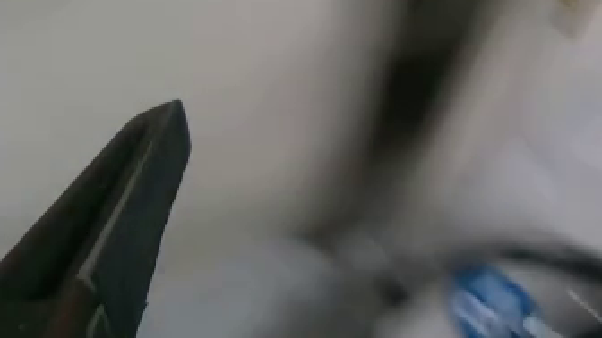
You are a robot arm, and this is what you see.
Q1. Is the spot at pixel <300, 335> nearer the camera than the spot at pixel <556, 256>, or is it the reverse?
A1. The spot at pixel <556, 256>

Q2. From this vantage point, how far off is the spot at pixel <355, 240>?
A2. 919 millimeters

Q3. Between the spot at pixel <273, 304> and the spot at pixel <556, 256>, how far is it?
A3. 405 millimeters

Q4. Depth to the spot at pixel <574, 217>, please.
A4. 978 millimeters

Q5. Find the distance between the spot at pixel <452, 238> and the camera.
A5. 941 millimeters

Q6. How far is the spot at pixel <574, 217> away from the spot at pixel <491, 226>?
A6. 159 millimeters

